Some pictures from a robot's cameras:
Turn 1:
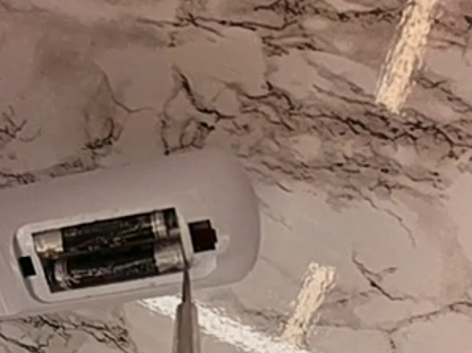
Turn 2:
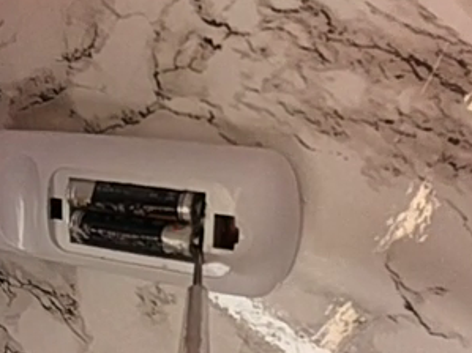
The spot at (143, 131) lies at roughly 18.4 centimetres from the camera.
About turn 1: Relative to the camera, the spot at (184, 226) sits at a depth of 16.1 centimetres.
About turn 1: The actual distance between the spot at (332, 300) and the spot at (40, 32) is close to 19.4 centimetres.
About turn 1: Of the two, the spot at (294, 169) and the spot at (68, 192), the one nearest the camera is the spot at (68, 192).
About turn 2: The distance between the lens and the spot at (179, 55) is 17.7 centimetres.
